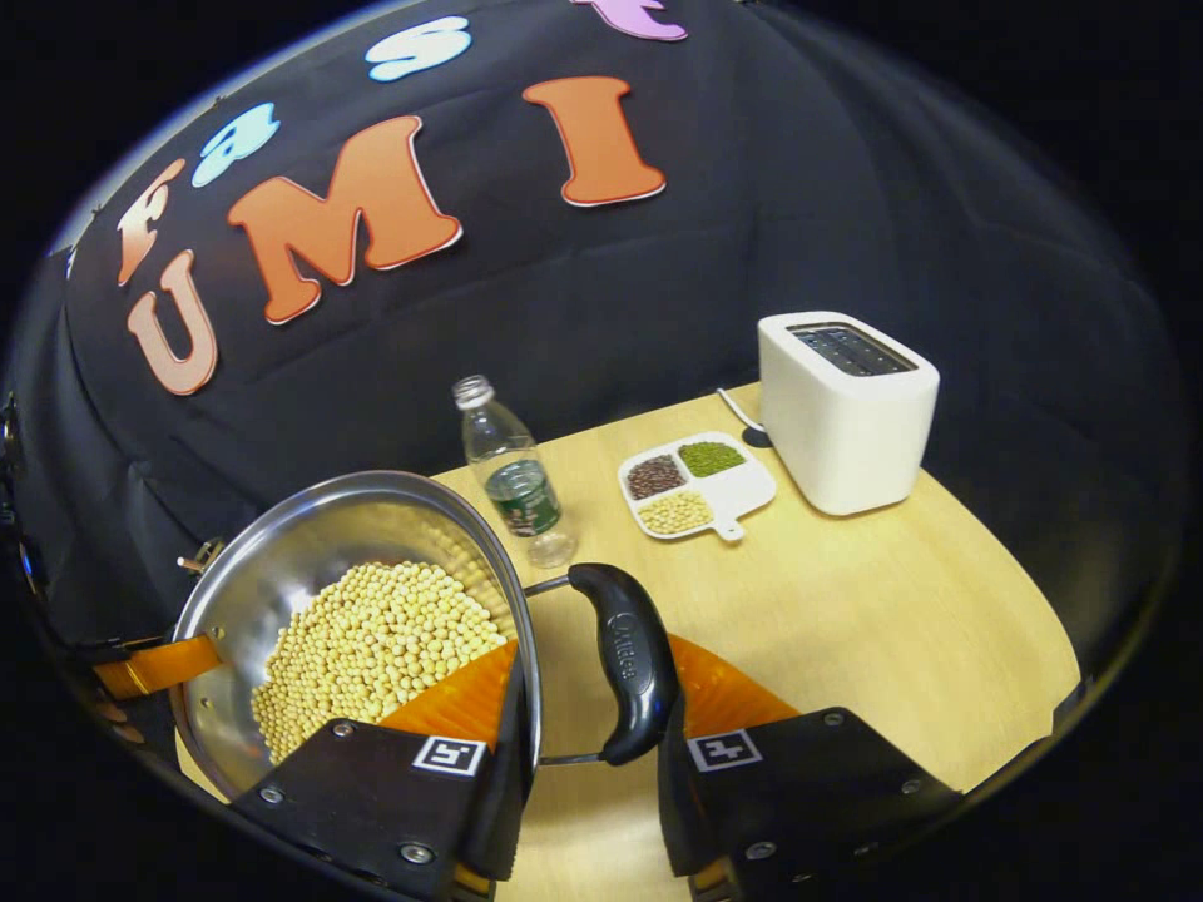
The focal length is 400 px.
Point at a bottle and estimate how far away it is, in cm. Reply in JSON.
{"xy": [503, 452], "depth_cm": 33.4}
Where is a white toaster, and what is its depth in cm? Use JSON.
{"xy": [847, 383], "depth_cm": 26.7}
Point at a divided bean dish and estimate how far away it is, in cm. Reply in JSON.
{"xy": [697, 484], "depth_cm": 43.3}
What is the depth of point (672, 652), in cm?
11.2
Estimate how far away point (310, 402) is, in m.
0.597
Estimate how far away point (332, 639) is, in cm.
18.8
